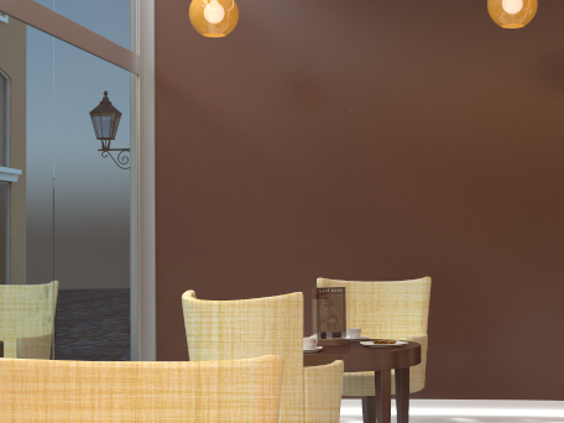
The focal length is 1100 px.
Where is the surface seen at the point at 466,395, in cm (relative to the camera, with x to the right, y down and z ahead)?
(132, 132, 780)

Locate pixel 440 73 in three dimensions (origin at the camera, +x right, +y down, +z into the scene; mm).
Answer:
(1155, -1005, 7900)

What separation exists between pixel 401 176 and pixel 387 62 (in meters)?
0.84

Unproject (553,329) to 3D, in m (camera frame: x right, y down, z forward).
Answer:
(1.91, 0.84, 7.61)

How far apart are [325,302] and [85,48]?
2.49 meters

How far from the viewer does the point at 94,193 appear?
7373 millimetres

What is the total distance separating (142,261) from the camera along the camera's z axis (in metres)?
8.28

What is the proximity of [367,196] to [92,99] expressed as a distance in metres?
2.07

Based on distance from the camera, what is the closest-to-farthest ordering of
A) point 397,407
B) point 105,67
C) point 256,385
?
point 256,385, point 397,407, point 105,67

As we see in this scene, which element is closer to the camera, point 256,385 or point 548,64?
point 256,385

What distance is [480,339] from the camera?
25.5ft

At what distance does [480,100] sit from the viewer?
7.82 meters

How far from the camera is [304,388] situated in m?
4.96

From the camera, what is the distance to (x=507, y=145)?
25.4 feet

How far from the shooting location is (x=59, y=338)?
6790 millimetres

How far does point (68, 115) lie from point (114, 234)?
1.09m

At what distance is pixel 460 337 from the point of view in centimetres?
782

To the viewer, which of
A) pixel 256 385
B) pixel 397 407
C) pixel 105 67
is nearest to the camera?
pixel 256 385

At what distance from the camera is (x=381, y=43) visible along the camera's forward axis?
8.02 meters

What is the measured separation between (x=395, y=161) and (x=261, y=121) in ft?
3.43

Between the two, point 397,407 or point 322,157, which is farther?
point 322,157

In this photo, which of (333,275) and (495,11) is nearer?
(495,11)

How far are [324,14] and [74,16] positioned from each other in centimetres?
194
